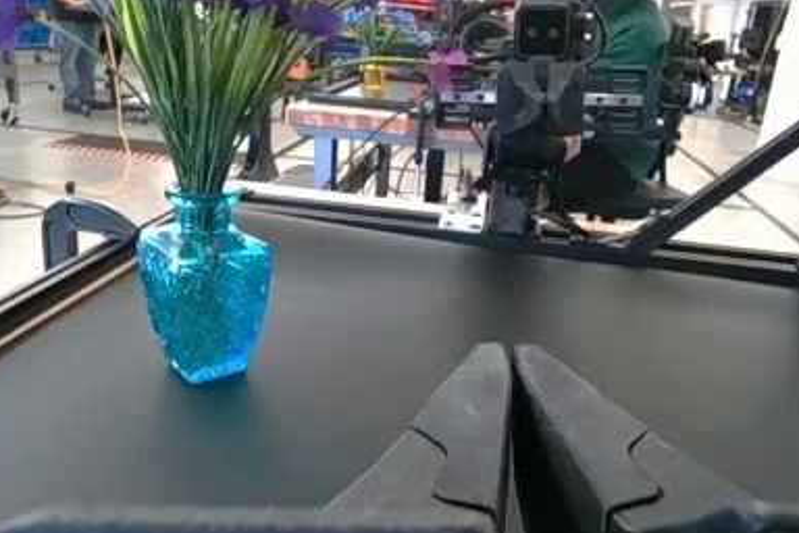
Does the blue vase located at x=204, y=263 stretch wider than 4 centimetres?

yes

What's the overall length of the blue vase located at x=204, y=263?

12.4 centimetres

